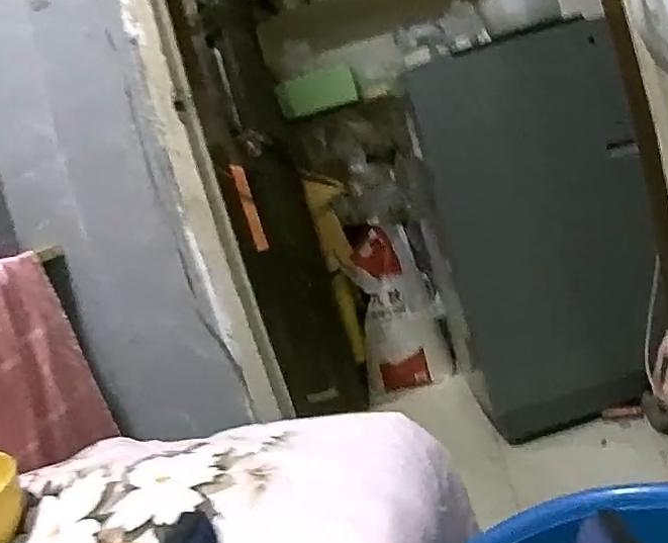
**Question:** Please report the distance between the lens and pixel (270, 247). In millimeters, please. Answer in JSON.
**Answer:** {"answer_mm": 1702}

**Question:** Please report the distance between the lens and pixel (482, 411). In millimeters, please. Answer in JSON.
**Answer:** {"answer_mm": 1513}

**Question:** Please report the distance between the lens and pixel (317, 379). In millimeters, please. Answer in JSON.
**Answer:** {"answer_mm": 1777}

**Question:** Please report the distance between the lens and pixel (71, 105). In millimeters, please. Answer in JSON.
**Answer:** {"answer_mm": 861}

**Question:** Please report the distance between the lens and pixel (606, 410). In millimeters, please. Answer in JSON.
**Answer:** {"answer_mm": 1276}

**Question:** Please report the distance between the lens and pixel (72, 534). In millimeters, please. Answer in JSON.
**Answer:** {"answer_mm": 456}

